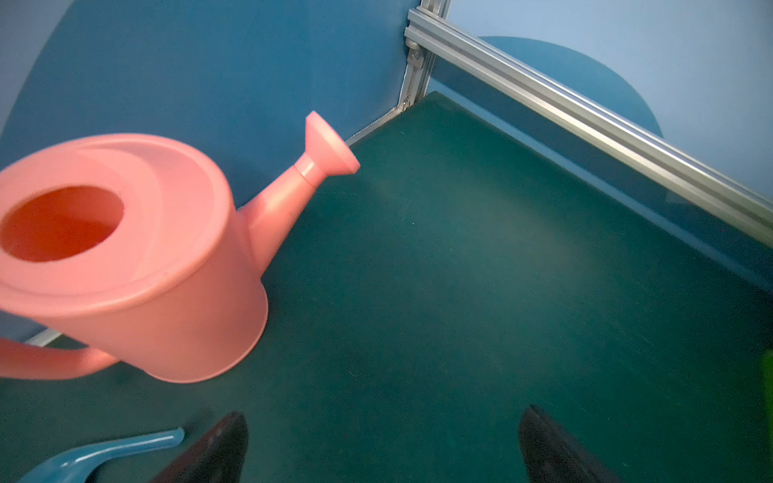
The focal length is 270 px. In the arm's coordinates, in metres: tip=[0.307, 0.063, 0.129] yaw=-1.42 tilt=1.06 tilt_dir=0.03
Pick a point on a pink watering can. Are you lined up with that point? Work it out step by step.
Pink watering can: pixel (135, 260)
Where the gripper would land, going straight down: (344, 436)
Offset right in the image ≈ -0.096 m
Offset up in the image ≈ 0.051 m
Image right, in the arm's axes = (cos(yaw), sin(yaw)) = (cos(-1.42), sin(-1.42)) = (0.150, -0.989)
Image up, in the arm's axes = (-sin(yaw), cos(yaw)) = (0.989, 0.150)
Move = offset right × image right + offset up × image up = -0.096 × (0.150, -0.989) + 0.051 × (0.989, 0.150) = (0.036, 0.103) m
Target = tip + move = (0.307, 0.063) + (0.036, 0.103) = (0.343, 0.166) m
Length of the move = √(0.036² + 0.103²) = 0.109 m
Lined up (within 0.02 m)? 0.109 ≥ 0.02, so no
